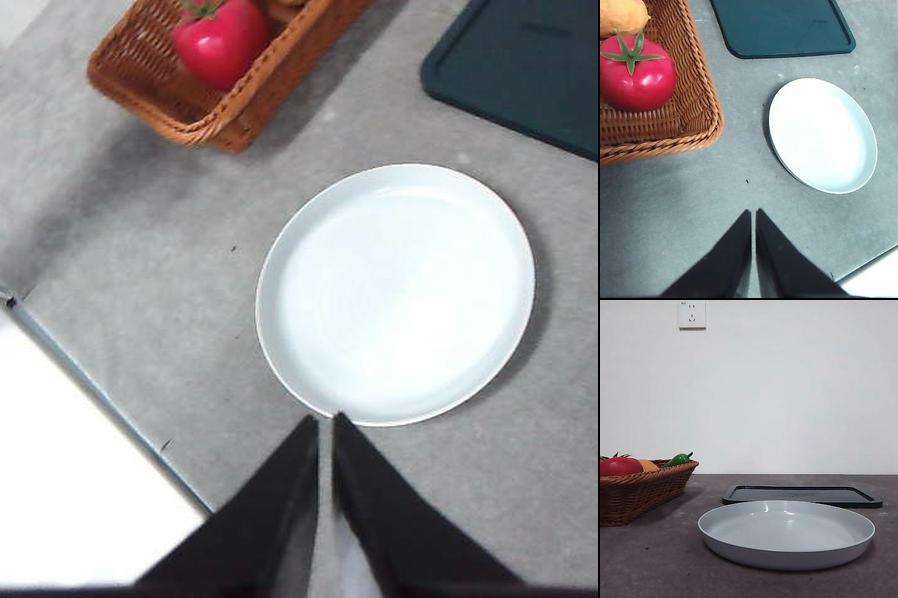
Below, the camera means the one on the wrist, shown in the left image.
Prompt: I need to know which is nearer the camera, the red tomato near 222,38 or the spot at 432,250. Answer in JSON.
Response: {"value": "spot at 432,250"}

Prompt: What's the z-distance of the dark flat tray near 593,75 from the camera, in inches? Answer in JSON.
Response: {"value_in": 14.9}

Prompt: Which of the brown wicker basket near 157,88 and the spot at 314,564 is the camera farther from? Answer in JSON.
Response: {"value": "brown wicker basket near 157,88"}

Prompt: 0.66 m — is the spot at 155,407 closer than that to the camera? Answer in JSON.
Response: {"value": true}

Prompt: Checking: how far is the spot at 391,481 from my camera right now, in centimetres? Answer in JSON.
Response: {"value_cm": 9.0}

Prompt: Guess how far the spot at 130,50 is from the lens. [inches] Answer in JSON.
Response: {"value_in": 20.8}

